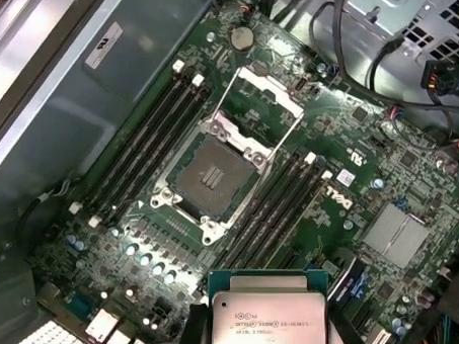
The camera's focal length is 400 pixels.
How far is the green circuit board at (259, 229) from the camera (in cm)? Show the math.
Actual size: about 29.6 cm
Edges: (121, 130), (395, 328)
Size in pixels = sqrt((395 - 121)^2 + (328 - 130)^2) = 338 px
Depth = focal length * actual size / size in pixels = 400 * 29.6 / 338 = 35.0 cm
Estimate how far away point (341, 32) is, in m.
0.37
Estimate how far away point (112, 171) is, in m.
0.35
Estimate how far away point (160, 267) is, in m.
0.34
